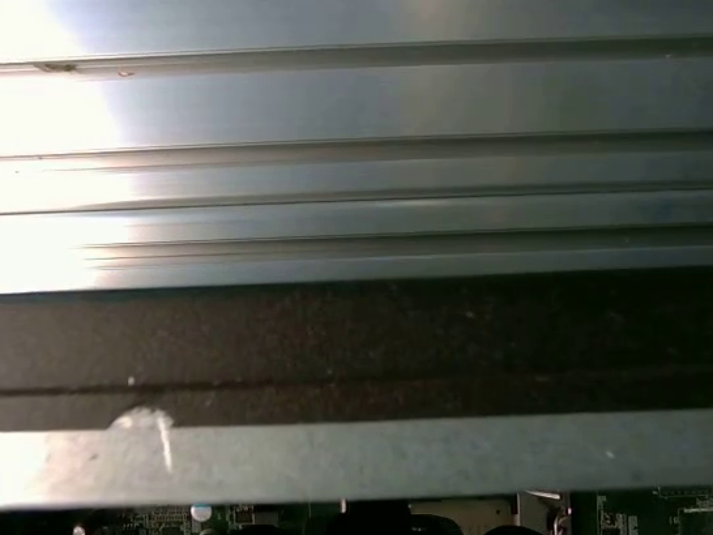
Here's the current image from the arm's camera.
Tell me the distance between the spot at (363,71) and the spot at (675,31). Report lengths in centimeters.
=> about 13.2 centimetres
From the camera, how far is the spot at (675,31)? Report lengths in centimeters.
=> about 22.0 centimetres
Give me the depth of the spot at (99,59). Report lengths in centimeters.
=> about 21.3 centimetres
How far into the scene is the spot at (400,243), counting from the camera? Report lengths in centimeters.
=> about 22.5 centimetres
What distance separates the spot at (363,71) from the camera? Report lengths in centimeters.
=> about 21.8 centimetres
How far off is the spot at (408,204) from whoever took this picture? Report lengths in centimeters.
=> about 22.4 centimetres
